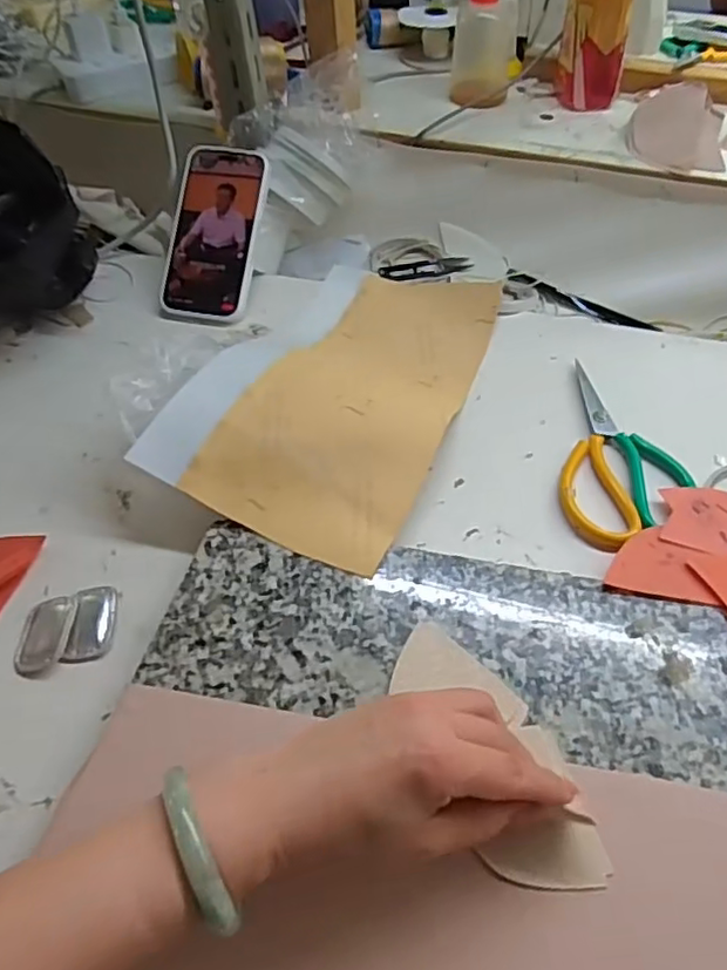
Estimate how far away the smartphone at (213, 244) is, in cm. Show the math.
Edges: (230, 147), (199, 320)
Physical size parallel to the image plane: about 16.9 cm
Size in pixels = sqrt((230 - 199)^2 + (320 - 147)^2) = 176 px
Focal length: about 700 px
Depth = focal length * physical size / size in pixels = 700 * 16.9 / 176 = 67.2 cm
